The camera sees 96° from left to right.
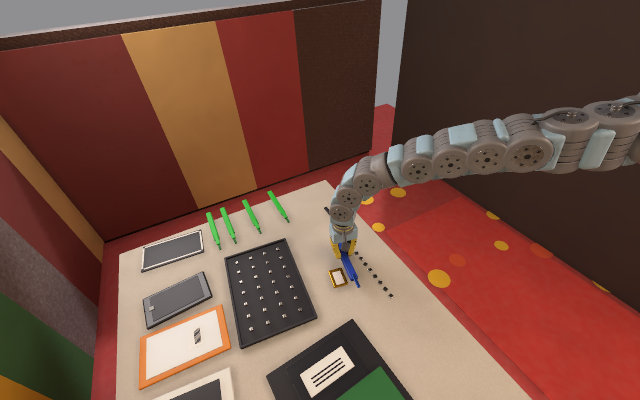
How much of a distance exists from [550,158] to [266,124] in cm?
192.2

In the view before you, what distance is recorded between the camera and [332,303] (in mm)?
896

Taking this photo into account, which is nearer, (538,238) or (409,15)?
(538,238)

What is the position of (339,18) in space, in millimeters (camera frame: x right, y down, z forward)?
(136, -1268, 2015)

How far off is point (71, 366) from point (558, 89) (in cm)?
275.2

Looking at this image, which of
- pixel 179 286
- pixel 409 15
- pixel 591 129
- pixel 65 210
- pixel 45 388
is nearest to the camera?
pixel 591 129

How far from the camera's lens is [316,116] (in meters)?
2.37

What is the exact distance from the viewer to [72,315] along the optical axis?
1446mm

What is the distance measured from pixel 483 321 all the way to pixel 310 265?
3.788 ft

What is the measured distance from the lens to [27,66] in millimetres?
1433

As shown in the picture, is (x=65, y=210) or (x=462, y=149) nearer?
(x=462, y=149)

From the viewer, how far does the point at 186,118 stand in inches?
75.34

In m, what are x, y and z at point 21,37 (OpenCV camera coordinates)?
(-1.447, -0.788, 1.397)

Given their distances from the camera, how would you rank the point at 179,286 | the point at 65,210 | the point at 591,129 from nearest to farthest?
the point at 591,129
the point at 179,286
the point at 65,210

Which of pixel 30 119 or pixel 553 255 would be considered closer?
pixel 30 119

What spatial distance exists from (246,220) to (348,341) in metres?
0.64

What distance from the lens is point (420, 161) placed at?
0.63 m

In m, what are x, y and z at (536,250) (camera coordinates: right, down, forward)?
(1.423, 0.332, 1.895)

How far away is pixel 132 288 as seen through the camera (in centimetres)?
98.0

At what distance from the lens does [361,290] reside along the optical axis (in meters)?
0.93

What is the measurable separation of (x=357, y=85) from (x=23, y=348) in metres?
2.45

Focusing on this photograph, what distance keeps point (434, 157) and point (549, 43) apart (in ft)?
4.86

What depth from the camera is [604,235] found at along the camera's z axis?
157.5 centimetres
